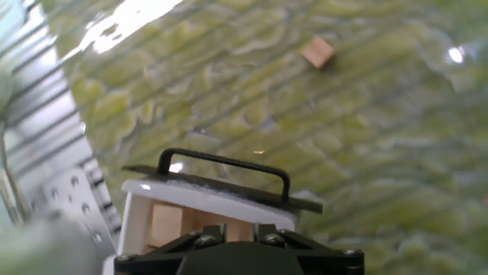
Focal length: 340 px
Question: Interpolating halfway from the black handle toward the block seen at (317,52), is the new point to the left or right of where you started?
a. right b. left
Answer: a

Question: If I want a cropped picture showing the black handle without the block seen at (317,52), should I cut from the left or right side?
a. left b. right
Answer: b

Question: Scanning upward from the bottom edge of the image, which of the black handle or the block seen at (317,52) do you hit last?
a. the block b. the black handle
Answer: a

Question: Suppose you tipped the photo onto its side so its top edge faced right. Which of the block seen at (317,52) or the black handle would sit nearer the left edge?
a. the block b. the black handle
Answer: b

